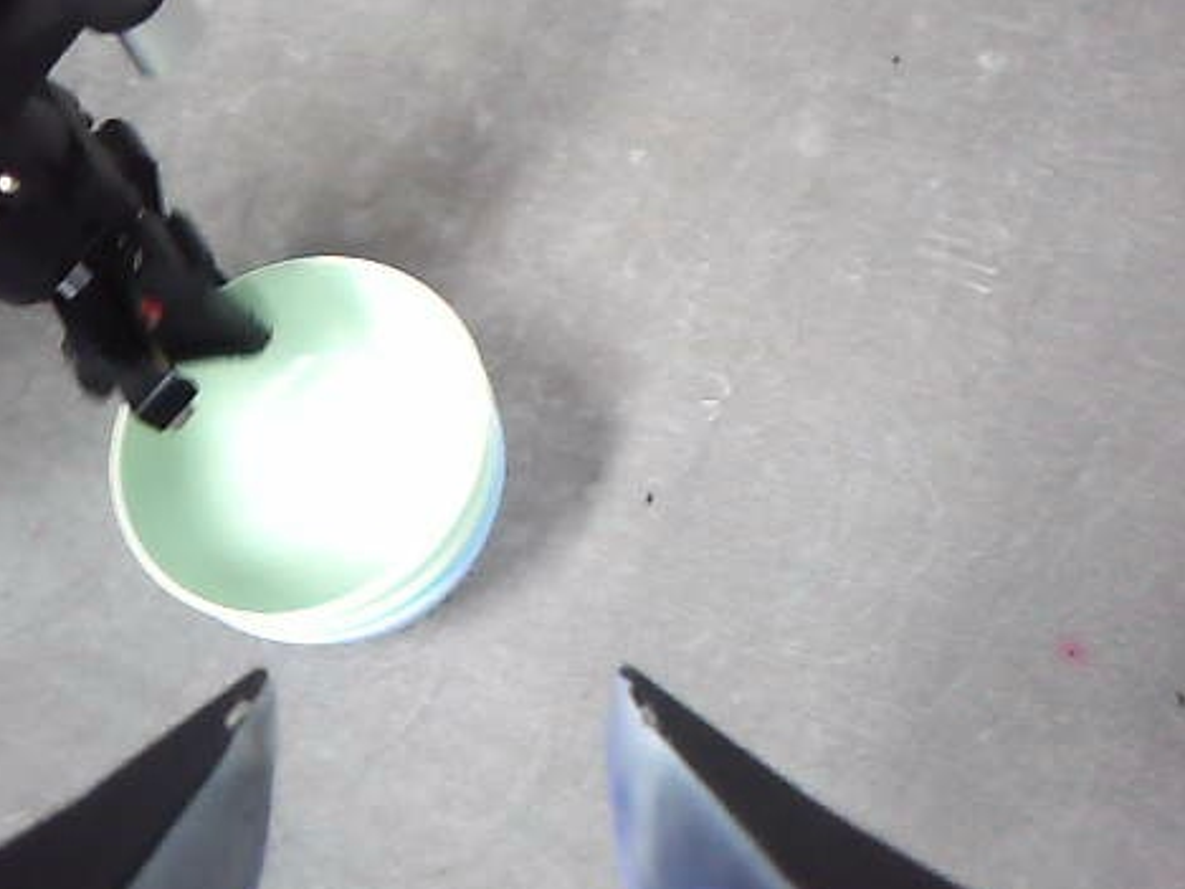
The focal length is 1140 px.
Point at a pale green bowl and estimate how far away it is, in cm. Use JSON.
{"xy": [320, 474], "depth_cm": 44.3}
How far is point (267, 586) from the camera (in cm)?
41.3
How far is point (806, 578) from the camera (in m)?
0.434
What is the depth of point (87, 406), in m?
0.520
